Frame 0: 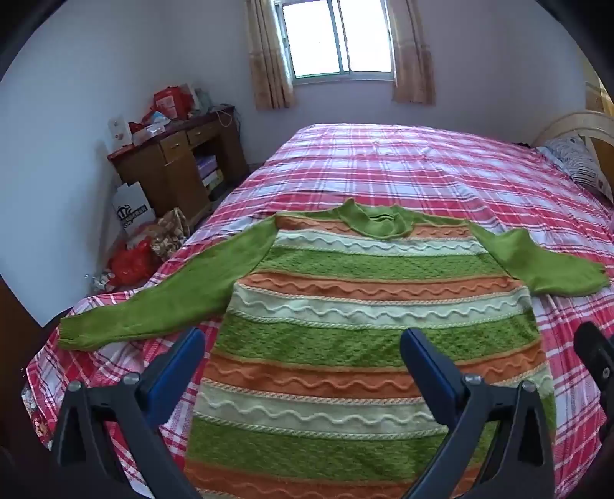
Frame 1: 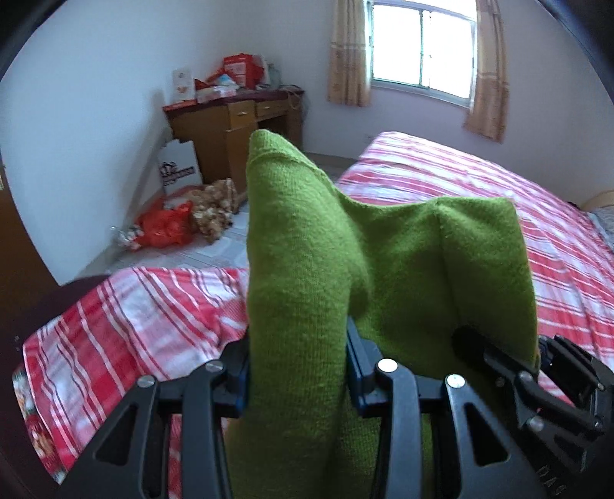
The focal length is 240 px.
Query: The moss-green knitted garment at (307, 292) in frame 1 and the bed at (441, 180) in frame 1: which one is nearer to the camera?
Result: The moss-green knitted garment.
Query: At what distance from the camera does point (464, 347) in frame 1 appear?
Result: Approximately 9.3 cm.
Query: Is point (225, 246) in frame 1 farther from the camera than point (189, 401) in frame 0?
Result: Yes.
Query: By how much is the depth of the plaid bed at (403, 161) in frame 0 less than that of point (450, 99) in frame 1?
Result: 79.4 cm.
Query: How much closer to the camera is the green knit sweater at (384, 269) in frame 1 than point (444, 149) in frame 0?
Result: 51.2 cm.
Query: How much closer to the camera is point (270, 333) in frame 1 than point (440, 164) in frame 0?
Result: 46.2 cm.
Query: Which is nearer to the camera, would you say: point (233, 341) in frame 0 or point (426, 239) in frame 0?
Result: Point (233, 341) in frame 0.
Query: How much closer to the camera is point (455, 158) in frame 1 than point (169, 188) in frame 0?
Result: 53.5 cm.
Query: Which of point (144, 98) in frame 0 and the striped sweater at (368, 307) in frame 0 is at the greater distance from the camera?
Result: Point (144, 98) in frame 0.
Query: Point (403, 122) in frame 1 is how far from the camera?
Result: Approximately 168.5 cm.
